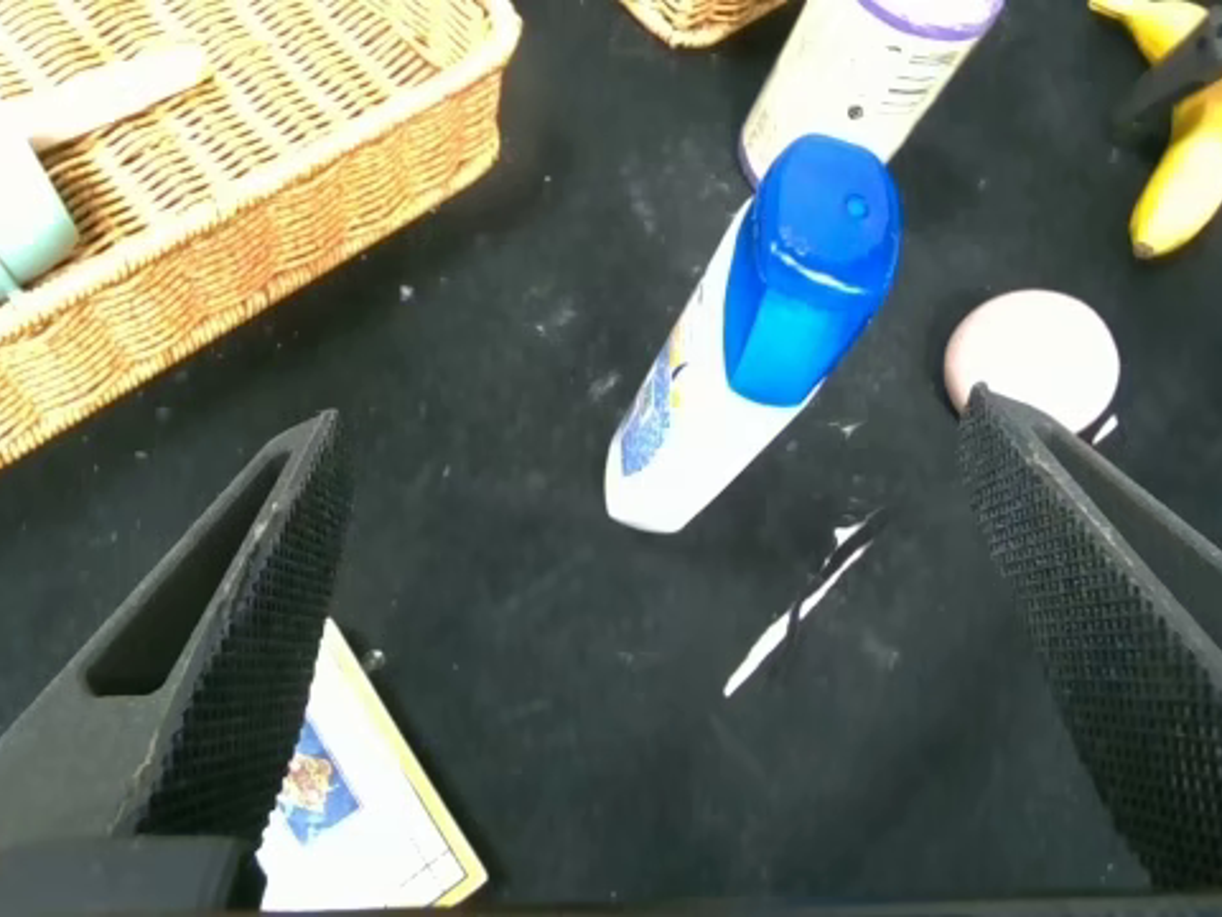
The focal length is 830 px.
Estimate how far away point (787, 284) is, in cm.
17.5
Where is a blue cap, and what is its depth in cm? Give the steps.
Position in the image: (815, 250)
Opposite edges: (767, 402), (852, 146)
Apparent size = sqrt((852 - 767)^2 + (402 - 146)^2) = 270 px
Physical size: about 6.0 cm
Distance from the camera = focal length * physical size / apparent size = 830 * 6.0 / 270 = 18.4 cm
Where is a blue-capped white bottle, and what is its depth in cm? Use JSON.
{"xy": [787, 301], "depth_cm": 17.7}
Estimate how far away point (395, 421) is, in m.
0.315
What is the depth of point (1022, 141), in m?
0.432
